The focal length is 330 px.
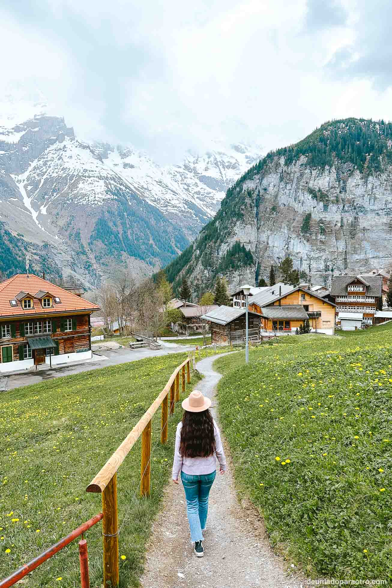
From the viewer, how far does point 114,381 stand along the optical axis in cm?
2364

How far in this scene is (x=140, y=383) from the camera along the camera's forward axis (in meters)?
20.0

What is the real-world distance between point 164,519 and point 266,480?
2215mm

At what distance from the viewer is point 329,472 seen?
20.5 feet

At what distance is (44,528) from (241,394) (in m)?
8.51

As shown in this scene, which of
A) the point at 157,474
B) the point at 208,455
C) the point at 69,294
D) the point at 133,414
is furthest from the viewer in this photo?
the point at 69,294

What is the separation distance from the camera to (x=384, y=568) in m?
4.33

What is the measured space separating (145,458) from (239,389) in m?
8.41

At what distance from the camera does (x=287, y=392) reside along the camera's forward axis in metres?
11.1

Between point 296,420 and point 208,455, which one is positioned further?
point 296,420

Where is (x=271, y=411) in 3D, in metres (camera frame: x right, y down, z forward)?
(2.28, 3.54, 10.05)

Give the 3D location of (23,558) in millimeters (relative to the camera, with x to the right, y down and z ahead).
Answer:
(-2905, 4463, 5609)

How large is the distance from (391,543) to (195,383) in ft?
50.9

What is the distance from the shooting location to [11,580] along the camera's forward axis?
9.30 feet

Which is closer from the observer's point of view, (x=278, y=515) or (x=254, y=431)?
(x=278, y=515)

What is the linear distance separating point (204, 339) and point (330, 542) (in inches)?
2151

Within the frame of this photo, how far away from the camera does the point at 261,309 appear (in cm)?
6369

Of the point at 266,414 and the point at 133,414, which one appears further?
the point at 133,414

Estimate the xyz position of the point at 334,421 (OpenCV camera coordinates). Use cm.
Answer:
(340, 314, 815)

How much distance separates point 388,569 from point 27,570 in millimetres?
4328

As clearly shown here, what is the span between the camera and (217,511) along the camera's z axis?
6.97m

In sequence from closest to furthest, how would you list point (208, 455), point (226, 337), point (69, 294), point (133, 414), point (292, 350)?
1. point (208, 455)
2. point (133, 414)
3. point (292, 350)
4. point (69, 294)
5. point (226, 337)

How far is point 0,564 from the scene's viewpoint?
5551mm
